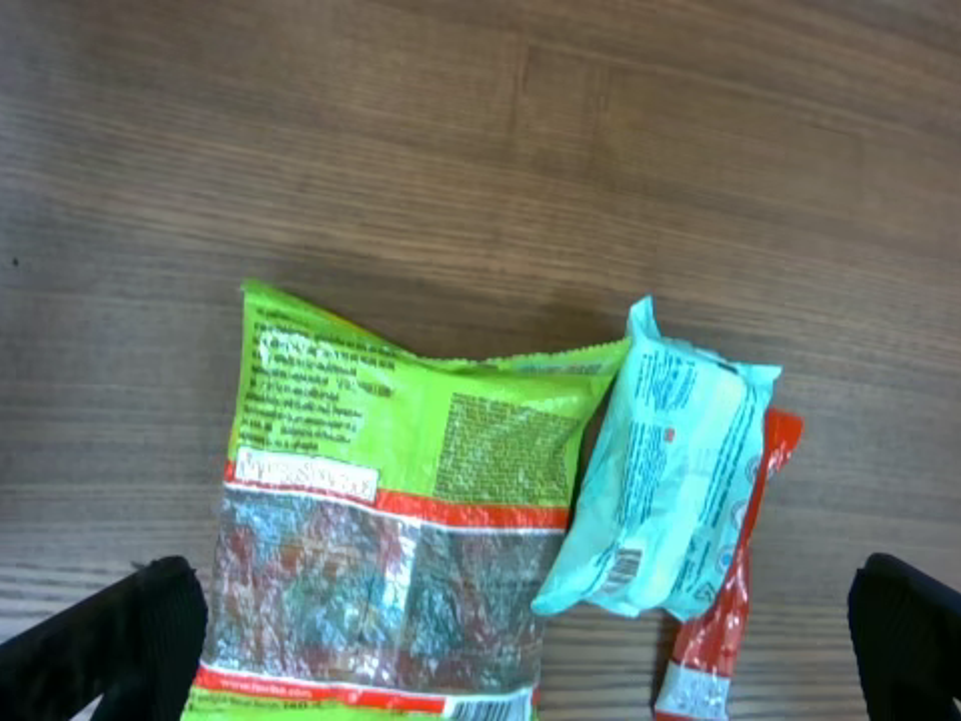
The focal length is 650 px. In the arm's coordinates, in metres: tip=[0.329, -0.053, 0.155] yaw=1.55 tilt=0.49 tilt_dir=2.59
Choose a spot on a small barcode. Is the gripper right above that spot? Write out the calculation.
Small barcode: pixel (623, 569)
Where the gripper would land: (423, 443)
Error right in the picture: about 0.075 m
Error up in the picture: about -0.049 m
Picture right, in the arm's axes = (cos(yaw), sin(yaw)) = (cos(1.55), sin(1.55)) = (0.021, 1.000)
Picture up, in the arm's axes = (-sin(yaw), cos(yaw)) = (-1.000, 0.021)
Move = error right * picture right + error up * picture up = 0.075 * (0.021, 1.000) + (-0.049) * (-1.000, 0.021) = (0.051, 0.074) m
New position = tip + move = (0.329, -0.053) + (0.051, 0.074) = (0.380, 0.021) m
Distance to move = sqrt(0.051^2 + 0.074^2) = 0.090 m
Lined up (within 0.02 m)? 0.090 >= 0.02, so no
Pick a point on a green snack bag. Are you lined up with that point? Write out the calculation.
Green snack bag: pixel (401, 459)
Where the gripper would land: (423, 443)
Error right in the picture: about -0.008 m
Error up in the picture: about -0.005 m
Picture right, in the arm's axes = (cos(yaw), sin(yaw)) = (cos(1.55), sin(1.55)) = (0.021, 1.000)
Picture up, in the arm's axes = (-sin(yaw), cos(yaw)) = (-1.000, 0.021)
Move = error right * picture right + error up * picture up = -0.008 * (0.021, 1.000) + (-0.005) * (-1.000, 0.021) = (0.005, -0.008) m
New position = tip + move = (0.329, -0.053) + (0.005, -0.008) = (0.334, -0.061) m
Distance to move = sqrt(0.005^2 + (-0.008)^2) = 0.009 m
Lined up (within 0.02 m)? 0.009 < 0.02, so yes
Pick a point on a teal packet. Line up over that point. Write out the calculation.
Teal packet: pixel (651, 541)
Where the gripper would land: (423, 443)
Error right in the picture: about 0.086 m
Error up in the picture: about -0.039 m
Picture right, in the arm's axes = (cos(yaw), sin(yaw)) = (cos(1.55), sin(1.55)) = (0.021, 1.000)
Picture up, in the arm's axes = (-sin(yaw), cos(yaw)) = (-1.000, 0.021)
Move = error right * picture right + error up * picture up = 0.086 * (0.021, 1.000) + (-0.039) * (-1.000, 0.021) = (0.041, 0.085) m
New position = tip + move = (0.329, -0.053) + (0.041, 0.085) = (0.370, 0.032) m
Distance to move = sqrt(0.041^2 + 0.085^2) = 0.094 m
Lined up before the move (within 0.02 m)? 0.094 >= 0.02, so no
